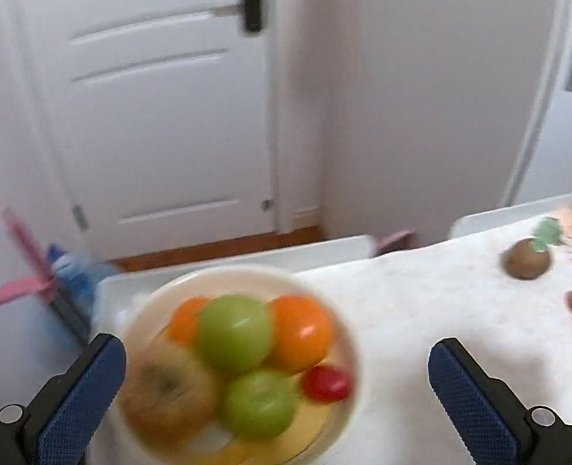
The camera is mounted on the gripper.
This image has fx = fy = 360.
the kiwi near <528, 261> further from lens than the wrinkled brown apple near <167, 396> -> yes
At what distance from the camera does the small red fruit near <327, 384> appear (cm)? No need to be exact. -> roughly 24 cm
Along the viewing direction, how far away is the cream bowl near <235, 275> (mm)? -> roughly 323 mm
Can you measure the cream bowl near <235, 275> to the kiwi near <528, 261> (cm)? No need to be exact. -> roughly 32 cm
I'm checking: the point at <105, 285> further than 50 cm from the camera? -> no
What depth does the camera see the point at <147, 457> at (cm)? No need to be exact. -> roughly 19 cm
